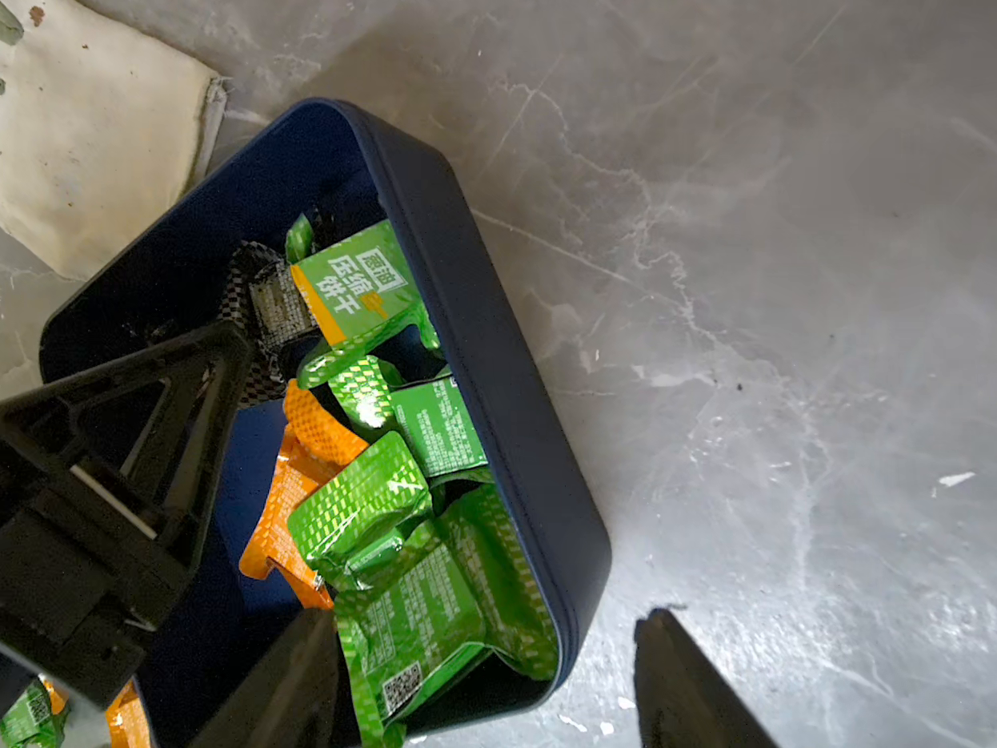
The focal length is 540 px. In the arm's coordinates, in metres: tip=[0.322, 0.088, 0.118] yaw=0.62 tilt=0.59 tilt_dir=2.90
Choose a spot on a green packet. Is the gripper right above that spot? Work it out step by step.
Green packet: pixel (422, 627)
Going straight down, the gripper lands at: (596, 467)
Offset right in the picture ~ -0.047 m
Offset up in the picture ~ -0.043 m
Picture right, in the arm's axes = (cos(yaw), sin(yaw)) = (cos(0.62), sin(0.62)) = (0.814, 0.581)
Picture up, in the arm's axes = (-sin(yaw), cos(yaw)) = (-0.581, 0.814)
Move = offset right * picture right + offset up * picture up = -0.047 * (0.814, 0.581) + (-0.043) * (-0.581, 0.814) = (-0.013, -0.062) m
New position = tip + move = (0.322, 0.088) + (-0.013, -0.062) = (0.309, 0.026) m
Distance to move = sqrt((-0.013)**2 + (-0.062)**2) = 0.063 m
Lined up (within 0.02 m)? 0.063 >= 0.02, so no
